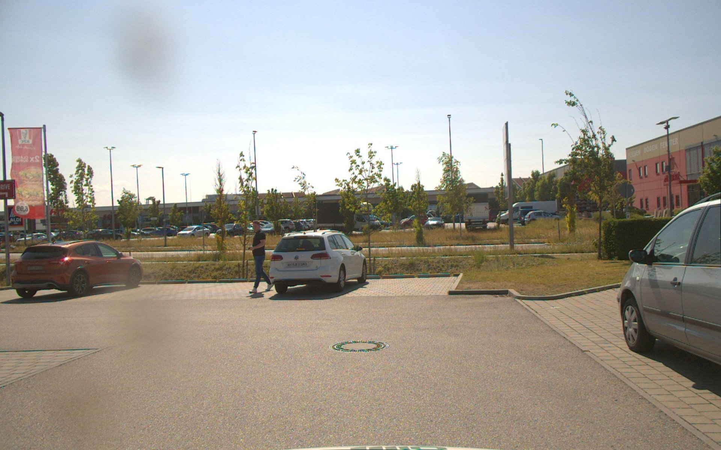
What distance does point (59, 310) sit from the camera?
43.6 feet

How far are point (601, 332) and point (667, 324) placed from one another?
6.68ft

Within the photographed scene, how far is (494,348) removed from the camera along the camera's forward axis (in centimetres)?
750

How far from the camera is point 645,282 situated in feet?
22.5

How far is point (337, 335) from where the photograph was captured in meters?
8.51

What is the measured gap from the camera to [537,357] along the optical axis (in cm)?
680

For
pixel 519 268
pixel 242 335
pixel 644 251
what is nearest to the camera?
pixel 644 251

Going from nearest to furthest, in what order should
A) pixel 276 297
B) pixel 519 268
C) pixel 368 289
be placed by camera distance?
pixel 276 297 < pixel 368 289 < pixel 519 268

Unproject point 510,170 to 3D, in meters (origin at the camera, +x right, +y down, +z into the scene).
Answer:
(7.24, -2.46, 30.53)

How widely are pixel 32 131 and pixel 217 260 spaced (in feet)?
32.9

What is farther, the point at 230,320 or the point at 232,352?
the point at 230,320

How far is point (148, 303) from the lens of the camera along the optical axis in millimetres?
13811

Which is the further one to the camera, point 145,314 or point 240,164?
point 240,164

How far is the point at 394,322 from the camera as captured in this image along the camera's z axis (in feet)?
30.8

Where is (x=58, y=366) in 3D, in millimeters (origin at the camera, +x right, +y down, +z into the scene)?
(-3495, 1578, 6890)

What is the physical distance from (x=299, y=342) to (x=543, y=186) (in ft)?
232

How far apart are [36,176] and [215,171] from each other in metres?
9.11

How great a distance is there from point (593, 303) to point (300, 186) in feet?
147

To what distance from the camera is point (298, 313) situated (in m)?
10.9

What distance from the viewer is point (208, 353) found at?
7.49 metres

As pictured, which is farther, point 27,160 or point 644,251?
point 27,160

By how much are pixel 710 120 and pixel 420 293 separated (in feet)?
242

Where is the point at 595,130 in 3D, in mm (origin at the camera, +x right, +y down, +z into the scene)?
(8456, -3207, 22342)
